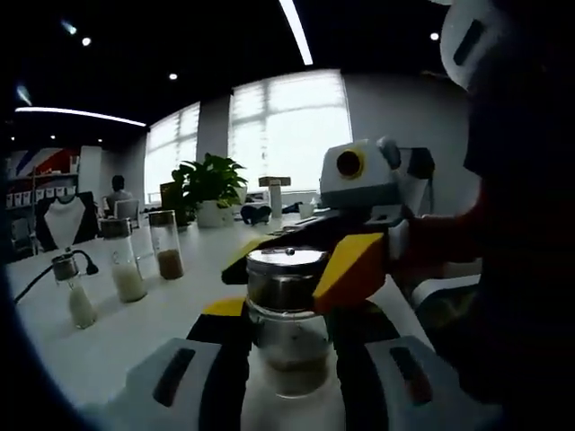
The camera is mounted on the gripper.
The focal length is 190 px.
Q: Is pixel (279, 174) in excess of 5 m from the lens? True or false?
A: false
Q: How far would I have to move to get from pixel (224, 200) to the potted plant at (207, 184) in a straight line? Reply in plain English.
A: It's about 0.12 m.
Q: The potted plant at (207, 184) and pixel (198, 136): which one is nearer to the camera? Reply in plain English.
A: That would be the potted plant at (207, 184).
Q: If I'm looking through this camera, how far away is pixel (144, 163)? Reply in plain English.
A: Estimated at 3.07 m.
Q: Which is nearest the camera out of pixel (197, 237) and pixel (252, 180)? Reply in plain English.
A: Pixel (197, 237), by the look of it.
Q: From this vantage point, how far off is pixel (431, 187)? Reply in plain English.
A: Roughly 1.96 m from the viewpoint.
